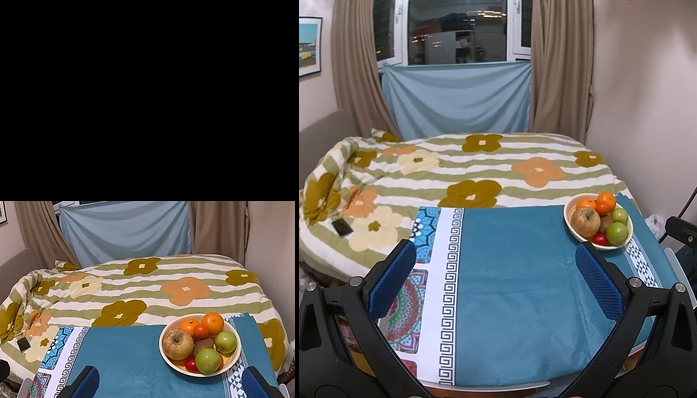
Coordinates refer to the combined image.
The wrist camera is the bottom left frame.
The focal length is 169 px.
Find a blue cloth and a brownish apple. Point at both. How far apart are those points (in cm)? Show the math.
Blue cloth: pixel (142, 394), depth ≈ 34.1 cm
Brownish apple: pixel (177, 344), depth ≈ 36.0 cm
Gap across the image ≈ 13.4 cm
Depth gap = 36.0 − 34.1 = 1.9 cm
Distance = √(gap across the image² + depth gap²) = √(13.4² + 1.9²) = 13.5 cm
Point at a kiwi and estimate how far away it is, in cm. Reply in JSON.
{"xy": [203, 345], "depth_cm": 36.9}
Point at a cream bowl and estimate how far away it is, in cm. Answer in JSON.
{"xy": [237, 358], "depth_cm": 35.2}
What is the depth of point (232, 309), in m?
0.806
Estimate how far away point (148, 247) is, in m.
1.557
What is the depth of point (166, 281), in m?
1.040
